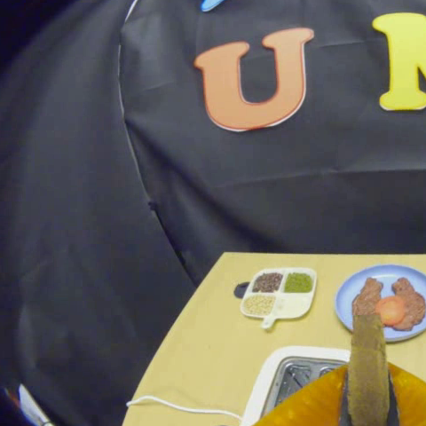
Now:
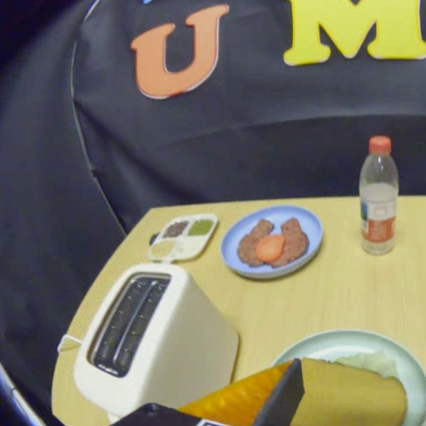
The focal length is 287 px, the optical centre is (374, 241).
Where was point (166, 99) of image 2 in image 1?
[243, 133]
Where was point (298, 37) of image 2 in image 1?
[396, 79]
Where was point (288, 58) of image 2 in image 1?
[385, 101]
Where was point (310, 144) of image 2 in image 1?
[405, 195]
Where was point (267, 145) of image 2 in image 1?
[360, 194]
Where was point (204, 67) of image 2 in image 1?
[290, 101]
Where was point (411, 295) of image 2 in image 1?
out of view
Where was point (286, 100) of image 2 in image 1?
[382, 148]
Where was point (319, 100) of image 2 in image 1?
[417, 151]
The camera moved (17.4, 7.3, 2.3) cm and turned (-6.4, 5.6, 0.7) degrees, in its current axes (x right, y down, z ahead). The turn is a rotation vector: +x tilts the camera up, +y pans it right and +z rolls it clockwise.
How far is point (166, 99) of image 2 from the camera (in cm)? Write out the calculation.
Same point in image 1: (243, 133)
Lens distortion: too large to triangulate
Depth ≈ 51.8 cm
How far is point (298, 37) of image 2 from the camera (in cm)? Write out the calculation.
Same point in image 1: (396, 79)
Lens distortion: too large to triangulate
Depth ≈ 49.4 cm
